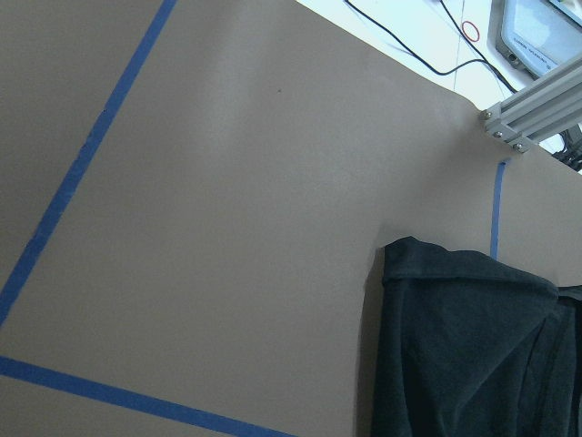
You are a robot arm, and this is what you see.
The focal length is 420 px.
distance camera to the spot at pixel column 444, row 113: 0.487 meters
distance camera to the spot at pixel column 75, row 164: 0.303 meters
distance camera to the spot at pixel column 238, row 169: 0.357 meters
distance camera to the spot at pixel column 240, row 95: 0.380 meters
